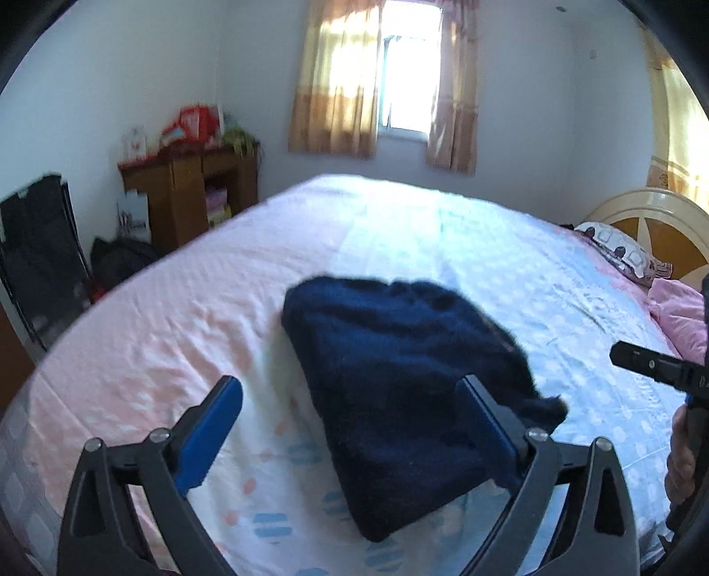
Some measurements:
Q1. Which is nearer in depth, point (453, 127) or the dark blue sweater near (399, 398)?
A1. The dark blue sweater near (399, 398).

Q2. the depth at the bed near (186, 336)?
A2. 34.3 cm.

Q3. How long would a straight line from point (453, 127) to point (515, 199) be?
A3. 80.7 cm.

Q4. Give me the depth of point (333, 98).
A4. 174.6 cm.

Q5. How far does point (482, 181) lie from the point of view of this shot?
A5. 187.5 cm.

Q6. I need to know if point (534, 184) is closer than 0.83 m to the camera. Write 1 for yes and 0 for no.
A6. 0

